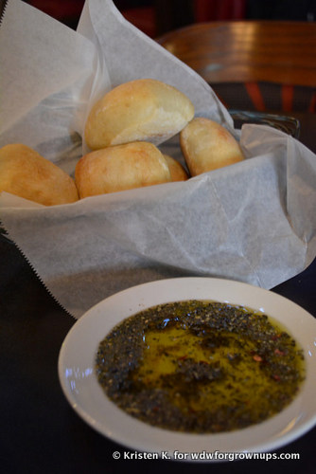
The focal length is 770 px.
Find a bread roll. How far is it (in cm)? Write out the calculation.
Position in the image: (137, 114)
Edges: (85, 127), (190, 101)
Span in pixels = √((190 - 85)² + (127 - 101)²) = 108 px
Physical span ≈ 8.1 cm
Distance from the camera = focal length × physical span / span in pixels = 770 × 8.1 / 108 = 57.8 cm
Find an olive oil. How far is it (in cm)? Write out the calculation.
Position in the image: (201, 367)
Edges: (96, 363), (303, 369)
Span in pixels = √((303 - 96)² + (369 - 363)²) = 207 px
Physical span ≈ 11.4 cm
Distance from the camera = focal length × physical span / span in pixels = 770 × 11.4 / 207 = 42.4 cm
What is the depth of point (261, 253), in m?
0.530
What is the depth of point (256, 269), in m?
0.523
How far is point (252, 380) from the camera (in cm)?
41.4
